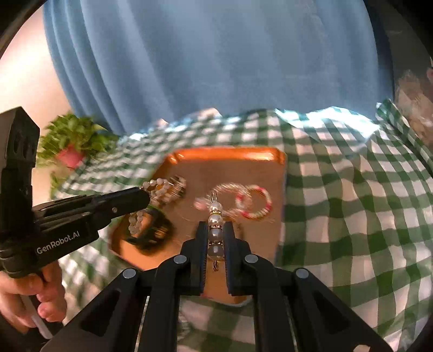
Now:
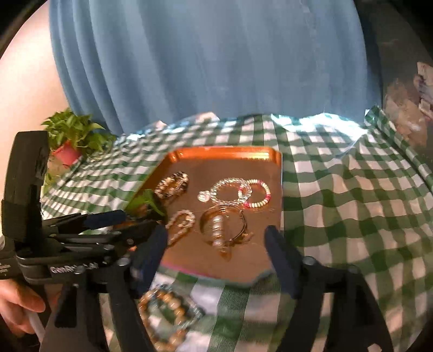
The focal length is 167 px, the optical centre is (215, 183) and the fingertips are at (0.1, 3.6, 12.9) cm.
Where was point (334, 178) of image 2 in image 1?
[343, 183]
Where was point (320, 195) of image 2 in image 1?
[327, 203]
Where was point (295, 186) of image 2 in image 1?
[299, 193]
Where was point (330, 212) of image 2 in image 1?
[337, 225]
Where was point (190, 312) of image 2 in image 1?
[179, 326]
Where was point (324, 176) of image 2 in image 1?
[332, 180]
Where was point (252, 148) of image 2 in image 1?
[254, 148]
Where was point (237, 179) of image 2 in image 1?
[236, 185]
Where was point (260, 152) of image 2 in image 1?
[263, 153]
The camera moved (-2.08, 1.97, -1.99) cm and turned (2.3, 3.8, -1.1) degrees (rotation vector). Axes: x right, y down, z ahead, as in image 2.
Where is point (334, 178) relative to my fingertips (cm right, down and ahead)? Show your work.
Match in image 1: (343, 183)
Lens distortion: too large to triangulate
Depth ≈ 21.3 cm
Right of the camera ≈ 18.6 cm
Down from the camera ≈ -0.8 cm
From the fingertips = (right, down, depth) - fingertips = (18.6, -0.8, 21.3) - (0.1, 3.6, 12.9) = (18.5, -4.4, 8.4) cm
Would closing now pinch that exact spot? no
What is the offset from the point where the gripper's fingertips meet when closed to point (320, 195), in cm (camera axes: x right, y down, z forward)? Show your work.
Match in image 1: (327, 203)
Lens distortion: too large to triangulate
Depth ≈ 20.1 cm
Right of the camera ≈ 14.8 cm
Down from the camera ≈ 1.6 cm
From the fingertips = (right, down, depth) - fingertips = (14.8, 1.6, 20.1) - (0.1, 3.6, 12.9) = (14.7, -2.0, 7.2) cm
Would closing now pinch that exact spot? no
